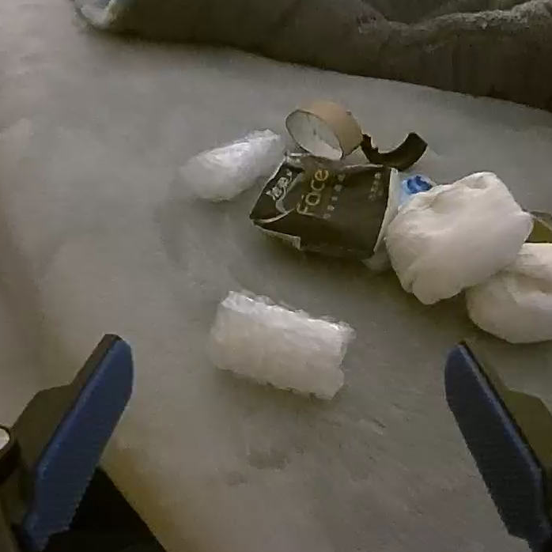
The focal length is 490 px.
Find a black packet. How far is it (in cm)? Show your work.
Pixel: (334, 209)
Edges: (258, 197), (392, 215)
Size in the image = √((392 − 258)² + (215 − 197)²) = 135 px
Actual size ≈ 7.5 cm
Distance = focal length × actual size / size in the image = 490 × 7.5 / 135 = 27.2 cm
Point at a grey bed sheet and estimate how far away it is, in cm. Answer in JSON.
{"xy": [343, 541], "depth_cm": 16.1}
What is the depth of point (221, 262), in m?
0.27
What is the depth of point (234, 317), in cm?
20.8
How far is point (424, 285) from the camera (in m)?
0.22
